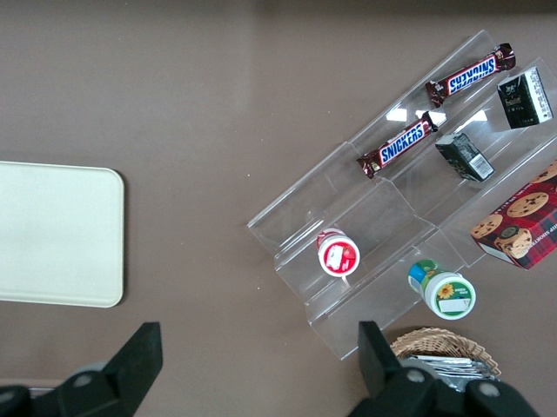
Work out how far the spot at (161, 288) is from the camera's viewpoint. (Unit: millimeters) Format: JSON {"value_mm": 625}
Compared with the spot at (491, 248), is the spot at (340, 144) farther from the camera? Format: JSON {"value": true}
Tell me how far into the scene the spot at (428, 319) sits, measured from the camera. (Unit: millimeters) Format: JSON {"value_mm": 610}
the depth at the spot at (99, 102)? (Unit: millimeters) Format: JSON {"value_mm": 591}
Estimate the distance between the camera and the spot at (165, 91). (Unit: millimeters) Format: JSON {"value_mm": 584}
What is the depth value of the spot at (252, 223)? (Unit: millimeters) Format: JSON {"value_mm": 598}
